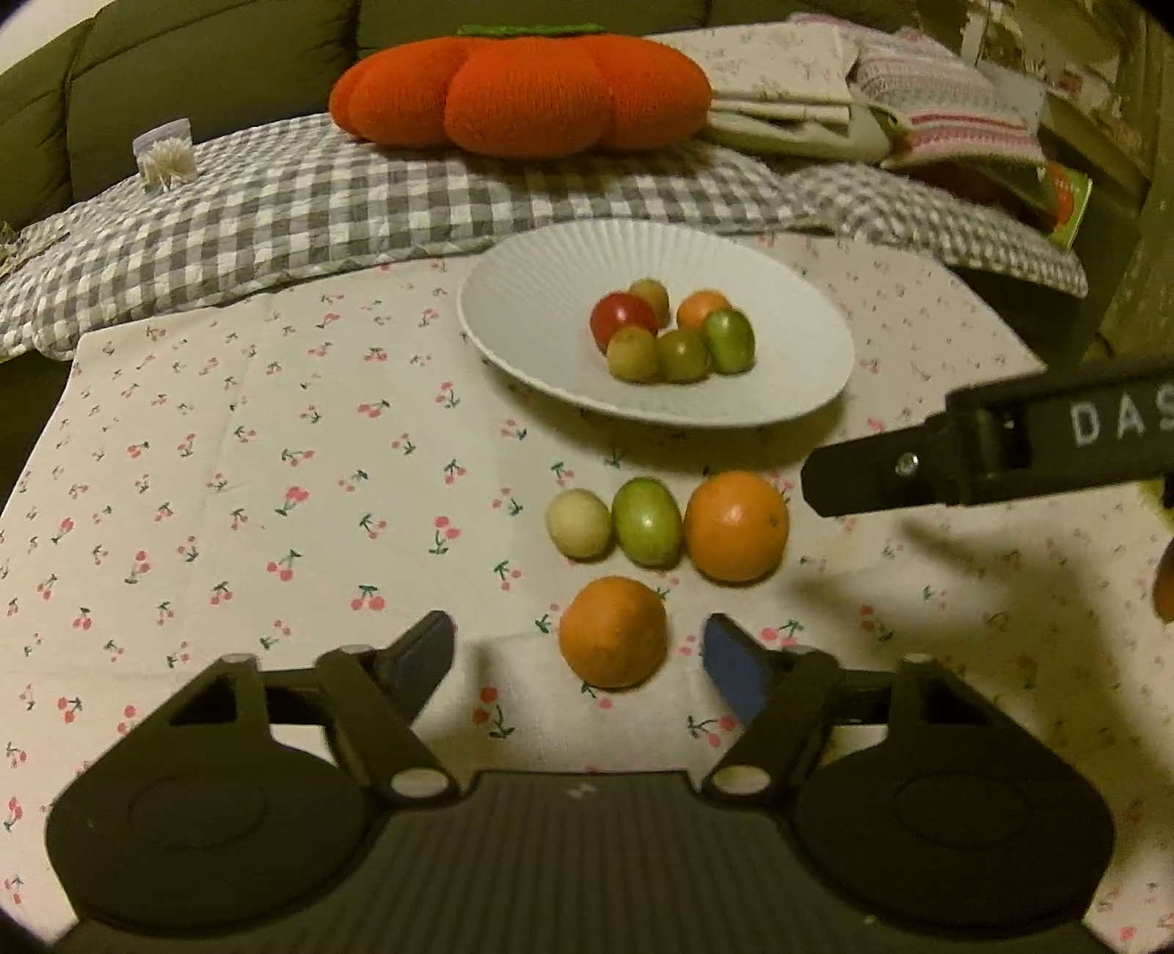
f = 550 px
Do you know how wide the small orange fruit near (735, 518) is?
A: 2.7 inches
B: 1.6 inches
B
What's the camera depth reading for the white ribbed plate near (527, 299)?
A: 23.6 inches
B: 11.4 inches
B
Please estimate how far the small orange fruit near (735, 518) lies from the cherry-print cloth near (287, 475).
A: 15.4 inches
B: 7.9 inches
B
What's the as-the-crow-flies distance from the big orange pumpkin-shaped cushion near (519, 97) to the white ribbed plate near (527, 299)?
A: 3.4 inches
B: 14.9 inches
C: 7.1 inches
C
